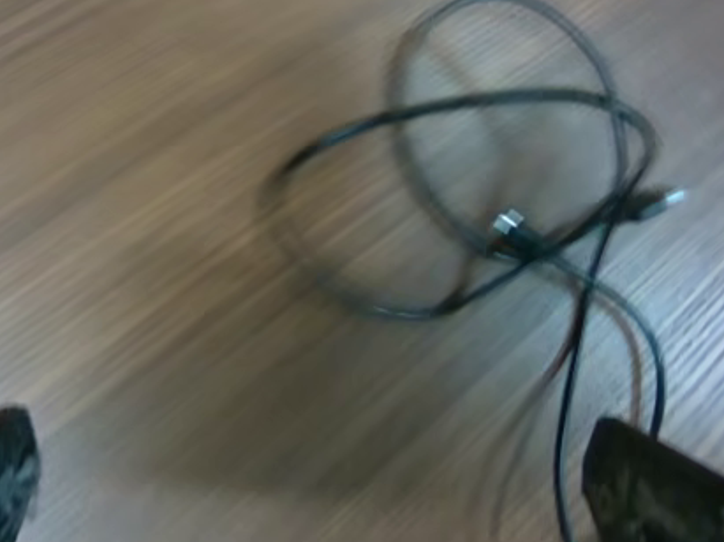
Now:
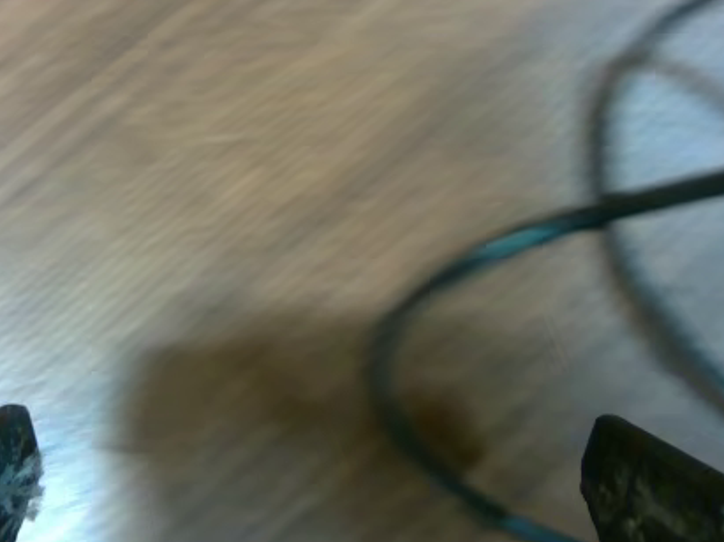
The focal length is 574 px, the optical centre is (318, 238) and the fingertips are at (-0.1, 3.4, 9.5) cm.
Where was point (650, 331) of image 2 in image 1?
[410, 184]
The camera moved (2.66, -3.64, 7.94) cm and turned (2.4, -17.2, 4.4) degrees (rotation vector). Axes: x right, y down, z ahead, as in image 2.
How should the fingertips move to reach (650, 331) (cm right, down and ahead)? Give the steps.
Same point in image 1: (410, 184)
Lens distortion: small
With the camera's turn undone = (410, 184) rotated by (-2.4, 17.2, -4.4) degrees = (597, 190)
Shift in y = 190 - 331 = -141 px
Pixels from centre = 190 - 238 = -48 px
Depth = (focal length * move down - pixels from centre * move ahead) / shift = (574 * (-3.64) - (-48) * 7.94) / (-141) = (-2089.36 - (-381.12)) / (-141) = -1708.24 / (-141) = 12.1 cm
Right of the camera = (x - centre x) * depth / focal length = (650 - 318) * 12.1 / 574 = 7.0 cm
Down from the camera = (y - centre y) * depth / focal length = (331 - 238) * 12.1 / 574 = 2.0 cm
Offset = (right, down, depth) - fingertips = (7.0, 2.0, 12.1) - (-0.1, 3.4, 9.5) = (7.1, -1.4, 2.6) cm
Between the fingers? no
